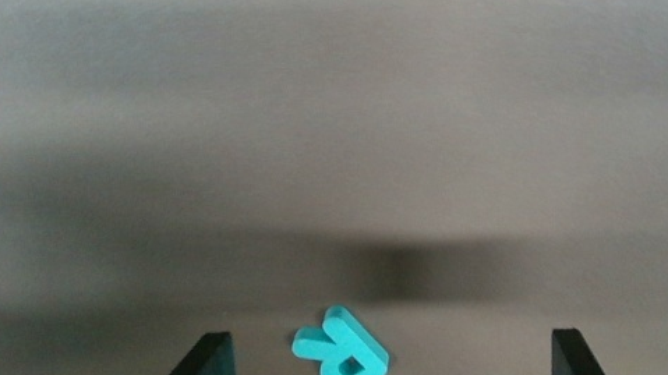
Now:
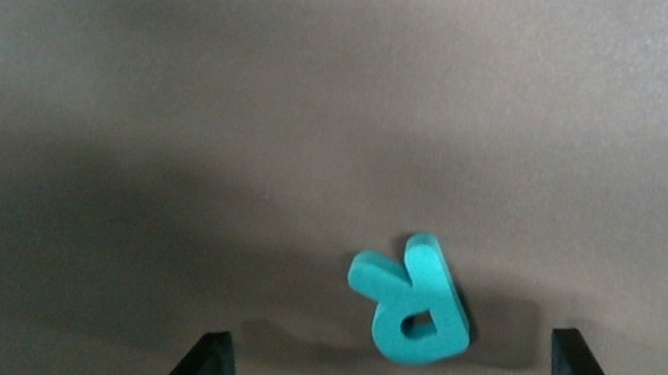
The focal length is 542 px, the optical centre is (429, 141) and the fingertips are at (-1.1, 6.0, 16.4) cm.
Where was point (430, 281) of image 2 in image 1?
[346, 338]
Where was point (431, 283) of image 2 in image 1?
[347, 339]
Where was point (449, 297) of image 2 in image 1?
[364, 345]
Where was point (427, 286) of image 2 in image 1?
[345, 342]
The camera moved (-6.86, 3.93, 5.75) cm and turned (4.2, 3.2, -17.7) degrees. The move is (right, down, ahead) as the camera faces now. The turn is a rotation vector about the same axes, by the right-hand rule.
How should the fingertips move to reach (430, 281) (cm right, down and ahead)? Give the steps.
In image 1: (346, 338)
Lens distortion: small
Corrected for the turn = (346, 338) rotated by (-4.2, -3.2, 17.7) degrees = (248, 345)
Shift in x = 248 - 430 = -182 px
Pixels from centre = 248 - 429 = -181 px
Depth = (focal length × move right - pixels from centre × move ahead) / shift = (542 × (-6.86) - (-181) × 5.75) / (-182) = (-3718.12 - (-1040.75)) / (-182) = -2677.37 / (-182) = 14.7 cm
Right of the camera = (x - centre x) × depth / focal length = (430 - 429) × 14.7 / 542 = 0.0 cm
Down from the camera = (y - centre y) × depth / focal length = (281 - 141) × 14.7 / 542 = 3.8 cm
From the fingertips = (right, down, depth) - fingertips = (0.0, 3.8, 14.7) - (-1.1, 6.0, 16.4) = (1.1, -2.2, -1.7) cm
Between the fingers? no
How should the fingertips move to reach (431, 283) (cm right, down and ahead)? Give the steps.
In image 1: (347, 339)
Lens distortion: small
Corrected for the turn = (347, 339) rotated by (-4.2, -3.2, 17.7) degrees = (248, 347)
Shift in x = 248 - 431 = -183 px
Pixels from centre = 248 - 429 = -181 px
Depth = (focal length × move right - pixels from centre × move ahead) / shift = (542 × (-6.86) - (-181) × 5.75) / (-183) = (-3718.12 - (-1040.75)) / (-183) = -2677.37 / (-183) = 14.6 cm
Right of the camera = (x - centre x) × depth / focal length = (431 - 429) × 14.6 / 542 = 0.1 cm
Down from the camera = (y - centre y) × depth / focal length = (283 - 141) × 14.6 / 542 = 3.8 cm
From the fingertips = (right, down, depth) - fingertips = (0.1, 3.8, 14.6) - (-1.1, 6.0, 16.4) = (1.2, -2.2, -1.8) cm
Between the fingers? no
